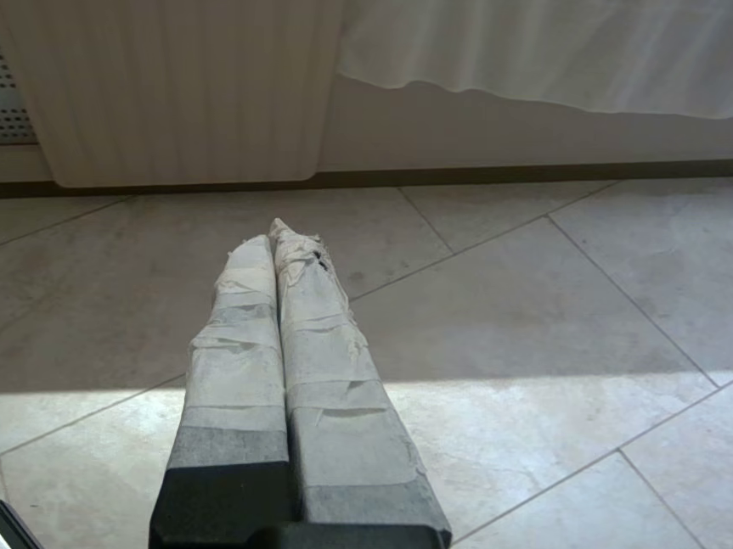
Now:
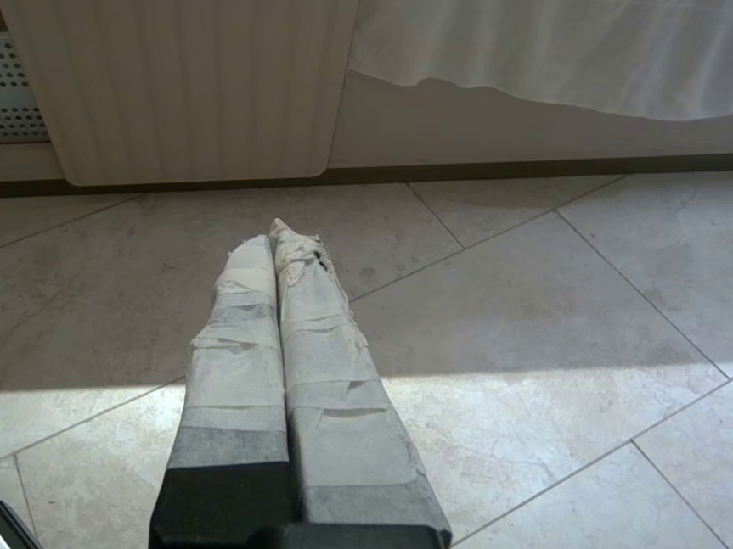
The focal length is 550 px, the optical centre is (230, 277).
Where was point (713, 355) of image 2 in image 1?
[703, 363]
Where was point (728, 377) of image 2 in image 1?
[717, 386]
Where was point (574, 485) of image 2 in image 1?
[560, 494]
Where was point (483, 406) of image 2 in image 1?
[470, 413]
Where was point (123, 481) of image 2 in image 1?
[105, 485]
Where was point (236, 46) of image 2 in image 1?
[222, 49]
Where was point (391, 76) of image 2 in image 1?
[379, 81]
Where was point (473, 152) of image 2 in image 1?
[464, 156]
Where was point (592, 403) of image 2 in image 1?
[580, 411]
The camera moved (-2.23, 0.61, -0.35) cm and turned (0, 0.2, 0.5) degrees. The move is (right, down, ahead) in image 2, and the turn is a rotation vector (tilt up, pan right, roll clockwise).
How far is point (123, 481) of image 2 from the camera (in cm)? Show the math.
Same point in image 1: (105, 485)
Lens distortion: small
Without the rotation = (105, 485) rotated by (0, -0.2, -0.5) degrees = (105, 486)
Shift in x = 105 − 123 = -18 px
Pixels from centre = 105 − 230 = -125 px
Depth = (focal length × move right − pixels from centre × move ahead) / shift = (550 × (-2.23) − (-125) × (-0.35)) / (-18) = (-1226.5 − 43.75) / (-18) = -1270.25 / (-18) = 70.6 cm
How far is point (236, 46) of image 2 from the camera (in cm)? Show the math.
Same point in image 1: (222, 49)
Lens distortion: small
Without the rotation = (222, 49) rotated by (0, -0.2, -0.5) degrees = (218, 49)
Shift in x = 218 − 236 = -18 px
Pixels from centre = 218 − 230 = -12 px
Depth = (focal length × move right − pixels from centre × move ahead) / shift = (550 × (-2.23) − (-12) × (-0.35)) / (-18) = (-1226.5 − 4.2) / (-18) = -1230.7 / (-18) = 68.4 cm
